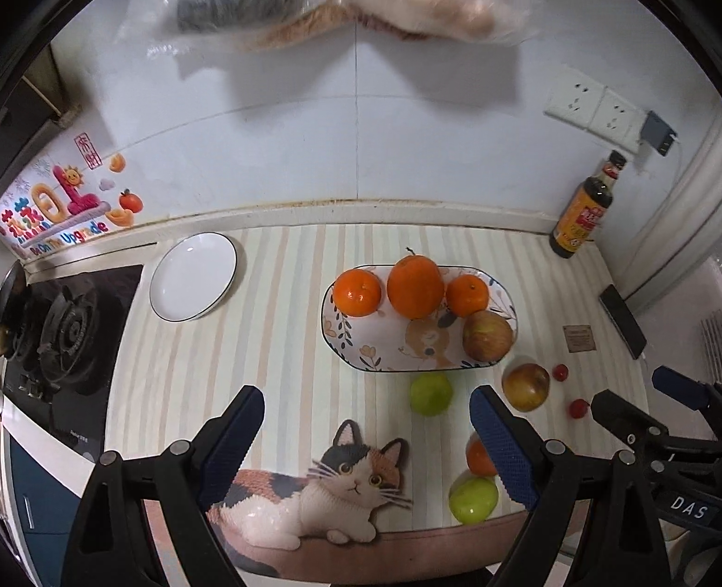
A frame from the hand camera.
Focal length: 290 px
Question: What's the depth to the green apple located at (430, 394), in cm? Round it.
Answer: 30 centimetres

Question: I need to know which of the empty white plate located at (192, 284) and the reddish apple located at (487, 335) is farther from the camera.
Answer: the empty white plate

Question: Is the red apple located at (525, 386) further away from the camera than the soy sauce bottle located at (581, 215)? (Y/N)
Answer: N

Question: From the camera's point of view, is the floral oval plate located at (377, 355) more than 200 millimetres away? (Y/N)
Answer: Y

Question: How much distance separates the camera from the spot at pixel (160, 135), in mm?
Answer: 303 millimetres

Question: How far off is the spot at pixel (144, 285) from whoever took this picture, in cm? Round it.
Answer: 43 centimetres

